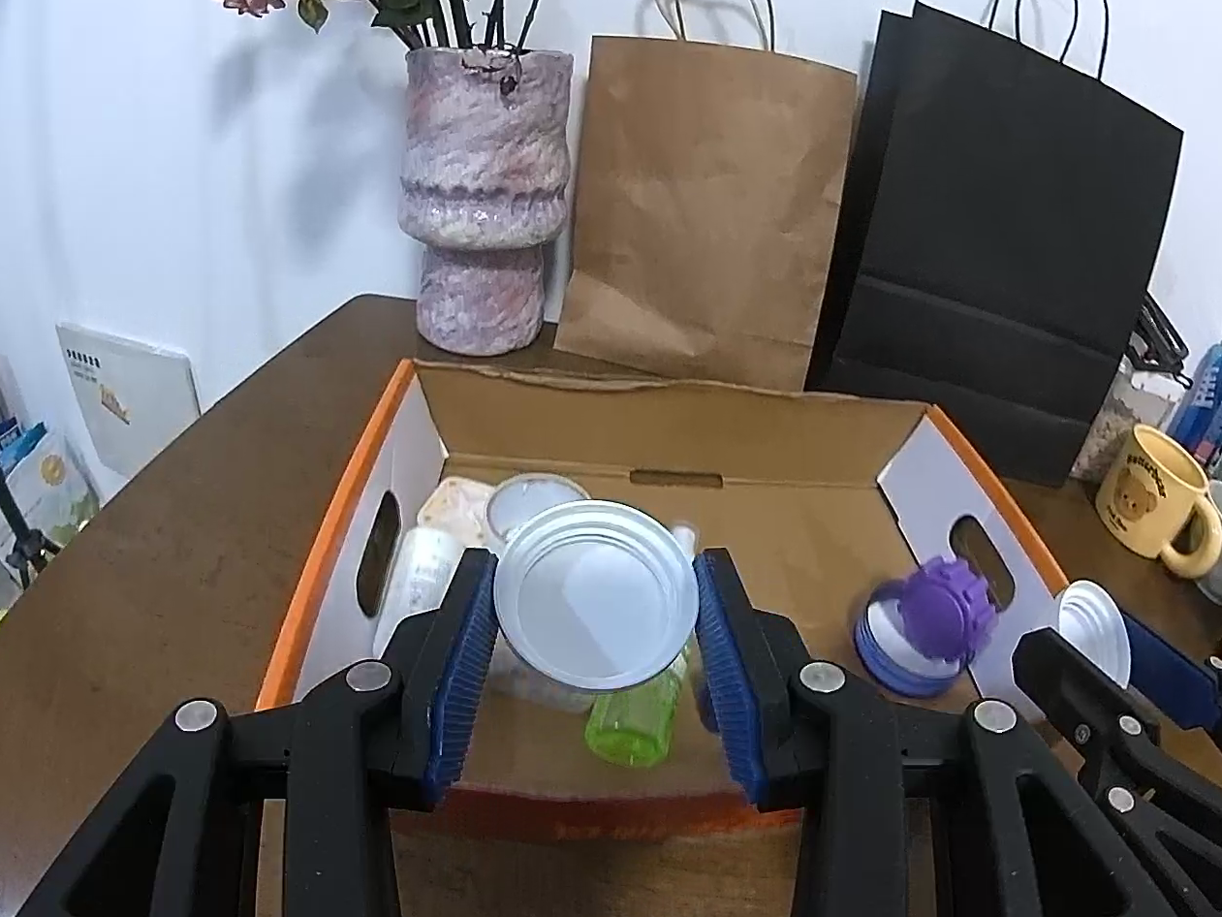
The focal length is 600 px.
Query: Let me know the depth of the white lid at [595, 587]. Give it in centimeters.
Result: Roughly 11.6 cm.
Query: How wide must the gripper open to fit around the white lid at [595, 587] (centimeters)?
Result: Roughly 4.0 cm.
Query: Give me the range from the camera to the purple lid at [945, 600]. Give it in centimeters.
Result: Roughly 23.6 cm.
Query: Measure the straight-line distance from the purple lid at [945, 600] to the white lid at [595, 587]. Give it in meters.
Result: Roughly 0.211 m.
